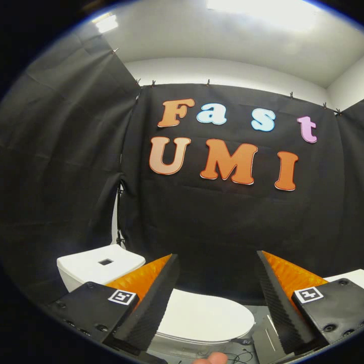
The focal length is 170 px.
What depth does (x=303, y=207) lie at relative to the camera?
0.94m

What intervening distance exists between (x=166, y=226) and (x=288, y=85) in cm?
210.2

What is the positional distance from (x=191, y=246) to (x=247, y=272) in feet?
1.61

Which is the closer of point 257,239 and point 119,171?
point 257,239

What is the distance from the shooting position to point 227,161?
1.15 metres

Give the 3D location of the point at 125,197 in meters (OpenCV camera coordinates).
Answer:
(-0.498, 0.146, 1.389)

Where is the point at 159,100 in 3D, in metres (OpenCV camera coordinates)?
(-0.262, -0.899, 1.416)

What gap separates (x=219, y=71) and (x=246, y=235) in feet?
6.46

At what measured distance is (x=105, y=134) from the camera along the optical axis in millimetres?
1222

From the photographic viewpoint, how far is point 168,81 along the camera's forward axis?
5.264ft

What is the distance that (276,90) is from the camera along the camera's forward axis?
1295mm

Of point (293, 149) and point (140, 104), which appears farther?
point (140, 104)

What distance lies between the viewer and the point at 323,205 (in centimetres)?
89.3

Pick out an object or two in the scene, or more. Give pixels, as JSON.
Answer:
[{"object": "toilet lid", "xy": [203, 316]}]

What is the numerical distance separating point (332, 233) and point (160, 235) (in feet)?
4.57

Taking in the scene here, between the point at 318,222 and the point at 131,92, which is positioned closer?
the point at 318,222

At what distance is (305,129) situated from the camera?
3.337ft

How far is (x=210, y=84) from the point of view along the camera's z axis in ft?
4.26
